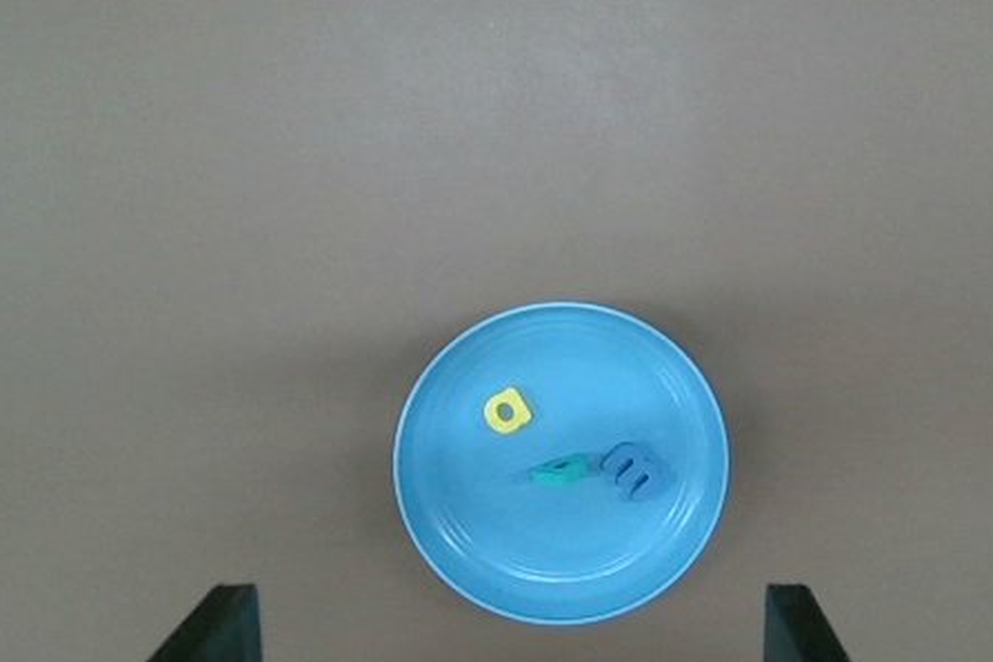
Operator: Tell me how wide the blue plate is.
(A) 19.7 centimeters
(B) 41.4 centimeters
(C) 9.3 centimeters
Robot: A
